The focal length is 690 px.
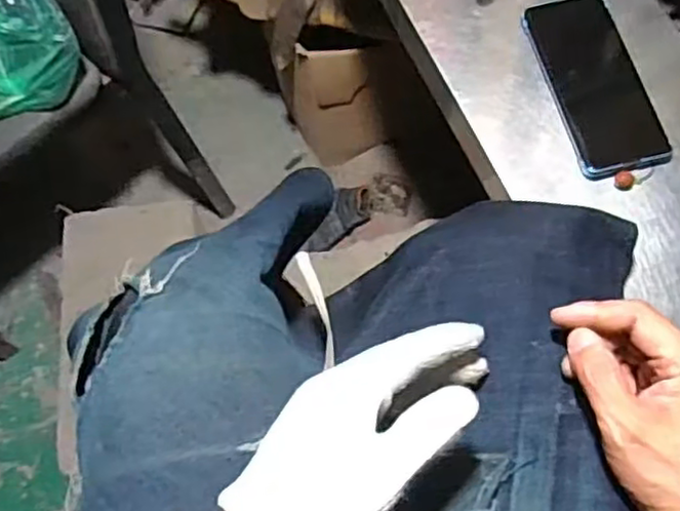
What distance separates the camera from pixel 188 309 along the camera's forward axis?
1.347 feet

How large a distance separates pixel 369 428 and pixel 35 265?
41.03 inches

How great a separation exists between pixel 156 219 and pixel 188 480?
2.451 feet

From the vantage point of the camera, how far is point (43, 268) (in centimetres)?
124.4

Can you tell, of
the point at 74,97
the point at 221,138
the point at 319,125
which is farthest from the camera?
the point at 221,138

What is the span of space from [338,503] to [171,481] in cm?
10.0

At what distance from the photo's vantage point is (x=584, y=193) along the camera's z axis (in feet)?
1.70

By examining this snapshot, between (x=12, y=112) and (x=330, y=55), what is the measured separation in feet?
1.41

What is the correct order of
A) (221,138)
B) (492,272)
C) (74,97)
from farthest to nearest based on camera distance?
(221,138)
(74,97)
(492,272)

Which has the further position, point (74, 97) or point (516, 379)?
point (74, 97)

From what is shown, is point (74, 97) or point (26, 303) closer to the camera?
point (74, 97)

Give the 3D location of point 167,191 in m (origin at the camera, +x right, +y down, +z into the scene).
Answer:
(-0.312, -0.117, 1.322)

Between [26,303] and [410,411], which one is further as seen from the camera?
[26,303]

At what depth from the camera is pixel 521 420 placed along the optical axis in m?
0.40

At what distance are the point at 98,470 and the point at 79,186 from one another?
969 mm

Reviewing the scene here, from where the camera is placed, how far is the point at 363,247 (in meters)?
0.97

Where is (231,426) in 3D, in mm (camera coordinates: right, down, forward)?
(-59, 95, 392)

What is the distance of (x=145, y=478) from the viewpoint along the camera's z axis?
384 mm

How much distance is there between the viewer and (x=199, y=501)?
1.234 ft

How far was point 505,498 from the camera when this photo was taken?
1.271 ft

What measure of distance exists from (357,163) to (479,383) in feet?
2.79

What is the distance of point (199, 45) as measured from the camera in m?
1.42

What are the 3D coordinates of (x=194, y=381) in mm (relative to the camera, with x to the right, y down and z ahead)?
(-79, 70, 394)
